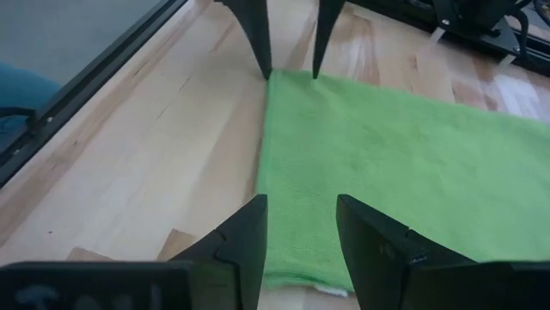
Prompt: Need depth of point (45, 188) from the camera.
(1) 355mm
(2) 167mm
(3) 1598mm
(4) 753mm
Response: 2

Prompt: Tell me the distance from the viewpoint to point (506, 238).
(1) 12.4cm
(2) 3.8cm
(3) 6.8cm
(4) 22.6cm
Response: 4

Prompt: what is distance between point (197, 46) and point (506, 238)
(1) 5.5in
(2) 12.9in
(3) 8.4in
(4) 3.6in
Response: 2

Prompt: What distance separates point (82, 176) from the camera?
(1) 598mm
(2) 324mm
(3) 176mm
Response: 3

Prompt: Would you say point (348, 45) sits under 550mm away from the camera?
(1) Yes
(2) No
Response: 1

